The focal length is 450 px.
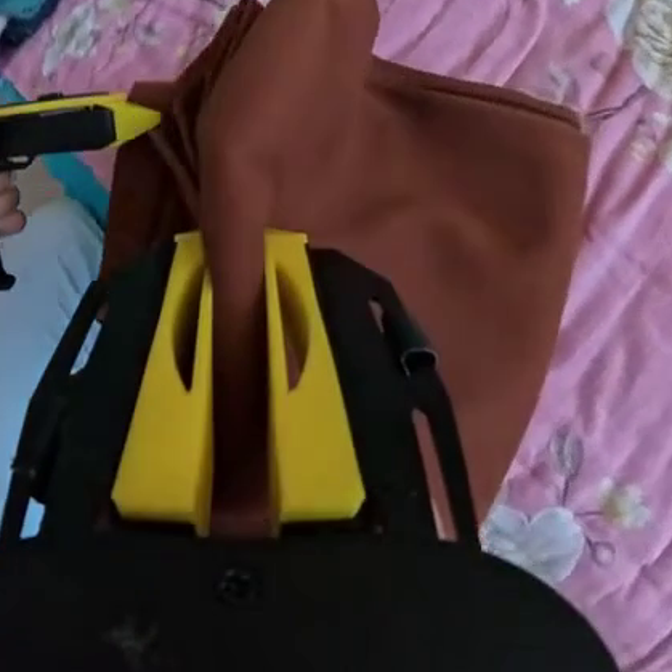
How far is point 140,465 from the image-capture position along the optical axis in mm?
65

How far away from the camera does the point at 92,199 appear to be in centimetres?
40.6

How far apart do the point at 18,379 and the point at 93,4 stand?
0.446 metres

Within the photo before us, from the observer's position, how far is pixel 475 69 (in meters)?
0.285

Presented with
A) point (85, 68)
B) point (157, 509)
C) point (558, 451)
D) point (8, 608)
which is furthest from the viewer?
point (85, 68)

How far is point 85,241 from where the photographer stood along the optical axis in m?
0.384

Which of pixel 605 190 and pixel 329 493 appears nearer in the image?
pixel 329 493

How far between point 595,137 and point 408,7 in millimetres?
181

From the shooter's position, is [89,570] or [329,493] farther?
[329,493]

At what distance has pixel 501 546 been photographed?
25.2 cm

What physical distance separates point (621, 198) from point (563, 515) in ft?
0.611

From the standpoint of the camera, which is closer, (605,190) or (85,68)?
(605,190)

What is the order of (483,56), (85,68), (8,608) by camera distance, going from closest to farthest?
(8,608) < (483,56) < (85,68)

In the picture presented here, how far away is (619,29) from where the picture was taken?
0.857ft

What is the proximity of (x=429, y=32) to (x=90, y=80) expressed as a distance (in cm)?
34.8

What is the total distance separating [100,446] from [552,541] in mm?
260

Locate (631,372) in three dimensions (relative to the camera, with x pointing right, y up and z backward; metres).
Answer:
(0.169, -0.028, -0.236)

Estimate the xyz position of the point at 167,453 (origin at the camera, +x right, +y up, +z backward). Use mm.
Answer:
(-26, -19, -67)

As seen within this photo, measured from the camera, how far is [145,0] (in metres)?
0.362

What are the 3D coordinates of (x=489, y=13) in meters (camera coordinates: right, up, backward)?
(0.135, 0.240, -0.287)

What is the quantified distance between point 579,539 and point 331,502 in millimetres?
240

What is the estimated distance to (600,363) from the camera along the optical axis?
0.795 ft

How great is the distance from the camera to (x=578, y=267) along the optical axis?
25.1 centimetres
